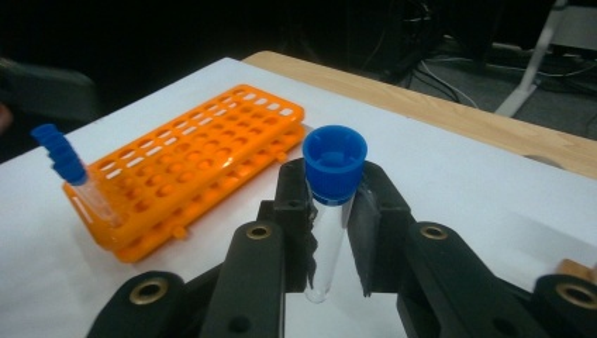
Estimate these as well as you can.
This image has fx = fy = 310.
Prompt: Tell me which of the orange rack at pixel (190, 165) and the surface at (99, 196) is more distant from the lens.
Response: The orange rack at pixel (190, 165)

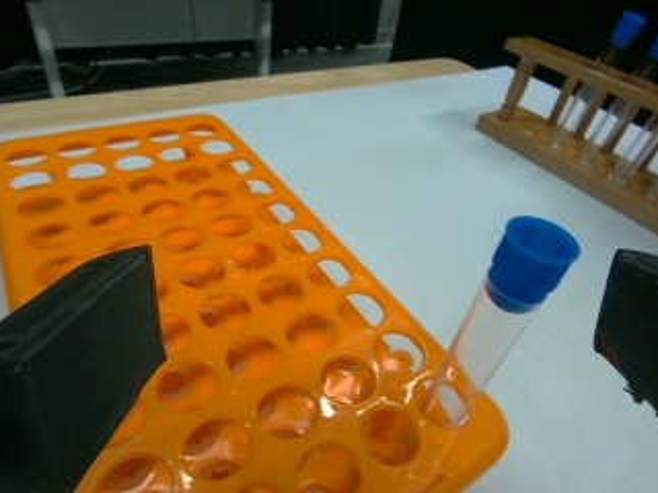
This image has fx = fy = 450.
Prompt: Tell me which of the matt blue plastic cap at pixel (531, 255) and the surface at (362, 372) is more distant from the lens.
Response: The surface at (362, 372)

